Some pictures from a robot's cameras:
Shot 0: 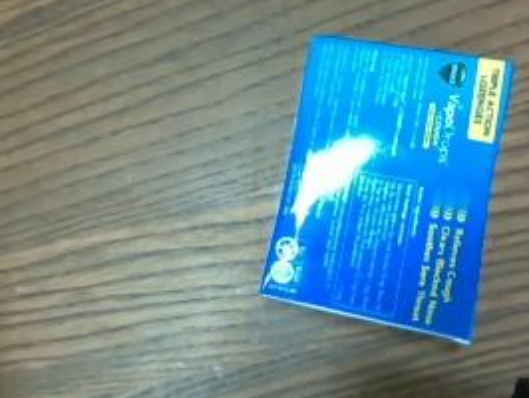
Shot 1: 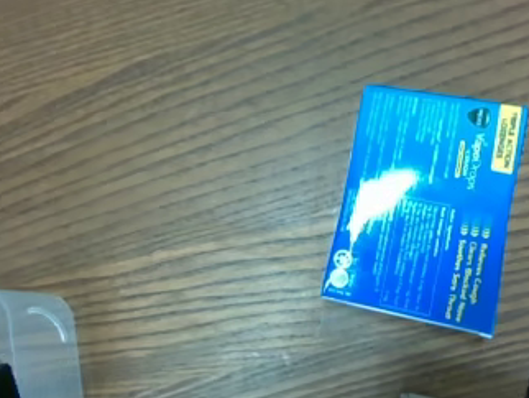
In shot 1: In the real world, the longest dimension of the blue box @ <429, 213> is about 0.112 m.
